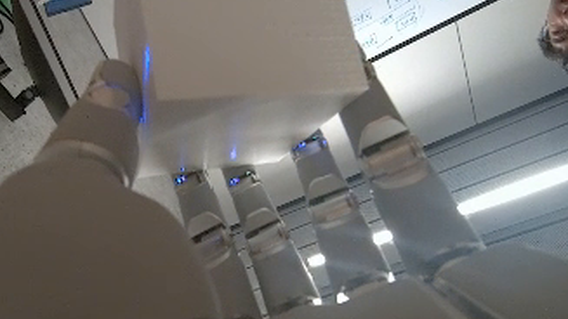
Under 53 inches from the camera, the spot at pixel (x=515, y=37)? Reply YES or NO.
NO
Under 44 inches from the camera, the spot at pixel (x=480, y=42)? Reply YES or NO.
NO
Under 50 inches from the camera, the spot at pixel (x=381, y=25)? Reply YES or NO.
NO
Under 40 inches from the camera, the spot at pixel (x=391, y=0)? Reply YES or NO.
NO
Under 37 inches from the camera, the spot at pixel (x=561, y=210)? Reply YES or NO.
NO
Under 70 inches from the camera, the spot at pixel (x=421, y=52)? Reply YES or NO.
NO
